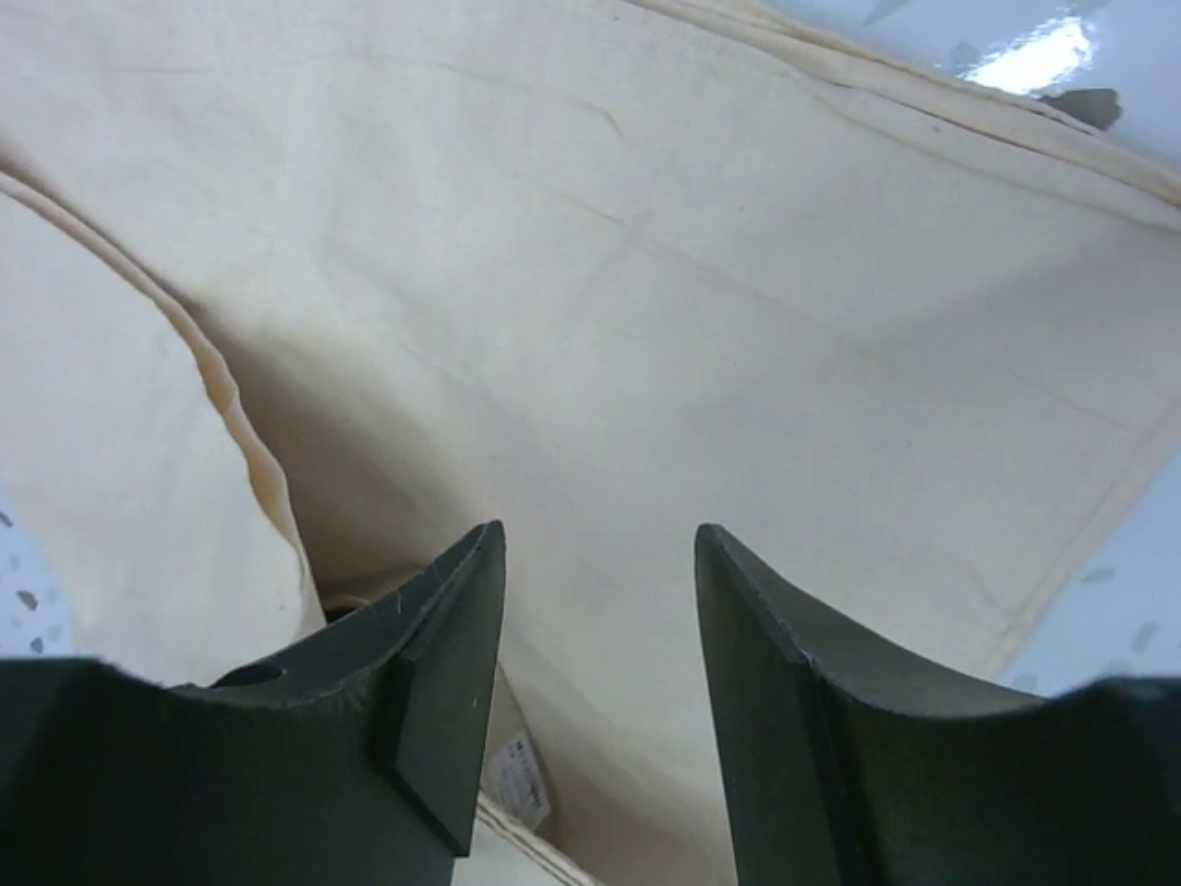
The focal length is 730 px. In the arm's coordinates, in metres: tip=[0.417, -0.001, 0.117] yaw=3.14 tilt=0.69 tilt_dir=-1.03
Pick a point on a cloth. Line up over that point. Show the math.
Cloth: at (604, 275)
Where the gripper would land: (724, 422)
Error right in the picture ≈ -0.042 m
Error up in the picture ≈ 0.047 m
Picture right, in the arm's axes = (cos(yaw), sin(yaw)) = (cos(3.14), sin(3.14)) = (-1.000, 0.002)
Picture up, in the arm's axes = (-sin(yaw), cos(yaw)) = (-0.002, -1.000)
Move = error right × picture right + error up × picture up = -0.042 × (-1.000, 0.002) + 0.047 × (-0.002, -1.000) = (0.042, -0.047) m
Goal = tip + move = (0.417, -0.001) + (0.042, -0.047) = (0.459, -0.048) m
Distance to move = √(0.042² + (-0.047)²) = 0.063 m
Lined up already (within 0.02 m)? 0.063 ≥ 0.02, so no
